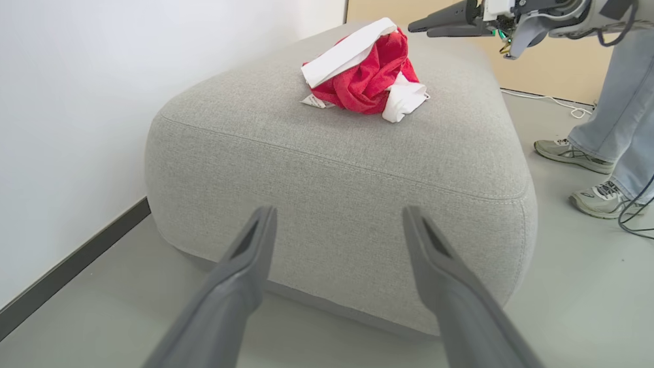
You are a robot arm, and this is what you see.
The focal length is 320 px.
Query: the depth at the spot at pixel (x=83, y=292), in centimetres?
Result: 59.2 cm
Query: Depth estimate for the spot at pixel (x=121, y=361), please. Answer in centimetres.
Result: 49.9 cm
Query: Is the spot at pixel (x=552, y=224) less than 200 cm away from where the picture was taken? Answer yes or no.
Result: yes
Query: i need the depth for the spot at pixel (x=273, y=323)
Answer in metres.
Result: 0.564 m
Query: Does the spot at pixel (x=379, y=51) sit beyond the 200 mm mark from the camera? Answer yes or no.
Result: yes
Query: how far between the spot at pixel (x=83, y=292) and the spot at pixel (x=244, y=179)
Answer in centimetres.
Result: 43.3 cm
